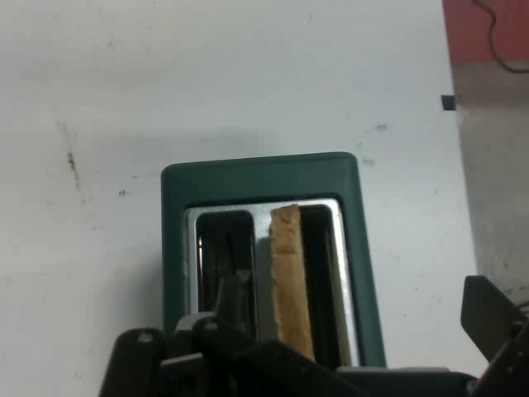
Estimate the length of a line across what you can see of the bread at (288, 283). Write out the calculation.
Real size ≈ 1.6 cm
Edge pixels: (272, 285), (305, 282)
Size in the image = sqrt((305 - 272)^2 + (285 - 282)^2) = 33 px
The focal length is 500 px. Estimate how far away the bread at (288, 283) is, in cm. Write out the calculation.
Distance = focal length * real size / size in the image = 500 * 1.6 / 33 = 24.2 cm
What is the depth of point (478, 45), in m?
1.207
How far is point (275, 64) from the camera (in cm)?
54.7
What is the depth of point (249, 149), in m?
0.510
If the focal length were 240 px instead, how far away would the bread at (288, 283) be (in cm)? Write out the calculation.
Distance = focal length * real size / size in the image = 240 * 1.6 / 33 = 11.6 cm
